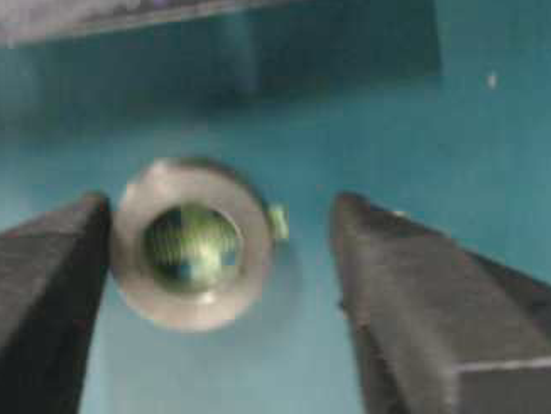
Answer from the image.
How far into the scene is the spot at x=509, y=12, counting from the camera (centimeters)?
16.9
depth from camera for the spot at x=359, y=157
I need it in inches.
6.8
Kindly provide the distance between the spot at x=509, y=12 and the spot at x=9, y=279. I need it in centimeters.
9.1
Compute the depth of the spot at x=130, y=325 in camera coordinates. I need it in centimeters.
17.7
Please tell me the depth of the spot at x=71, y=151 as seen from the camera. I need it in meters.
0.170
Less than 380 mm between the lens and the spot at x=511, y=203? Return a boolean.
True
